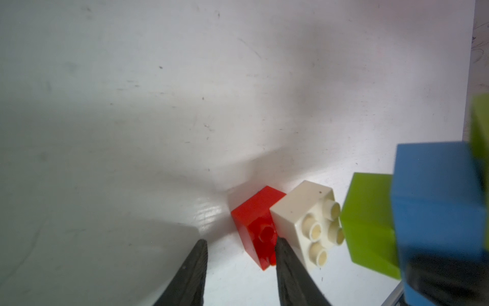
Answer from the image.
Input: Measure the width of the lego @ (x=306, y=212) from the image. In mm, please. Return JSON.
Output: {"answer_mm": 31}
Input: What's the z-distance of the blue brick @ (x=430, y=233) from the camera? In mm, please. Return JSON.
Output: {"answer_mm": 61}
